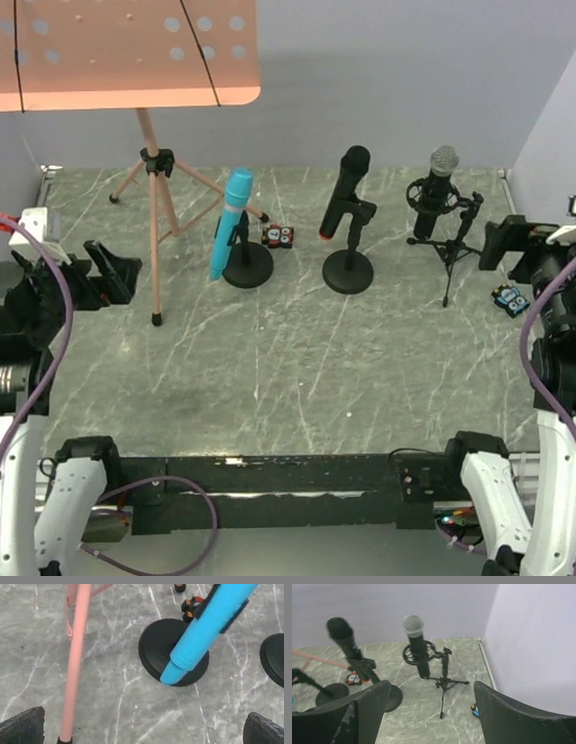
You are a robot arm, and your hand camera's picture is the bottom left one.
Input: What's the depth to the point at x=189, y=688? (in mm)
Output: Approximately 520 mm
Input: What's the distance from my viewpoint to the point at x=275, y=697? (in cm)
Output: Approximately 56.1 cm
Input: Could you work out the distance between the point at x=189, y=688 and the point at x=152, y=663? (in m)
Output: Approximately 0.070 m
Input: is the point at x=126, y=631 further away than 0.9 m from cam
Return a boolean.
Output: False
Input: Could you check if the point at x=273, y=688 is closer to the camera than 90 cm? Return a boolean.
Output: True
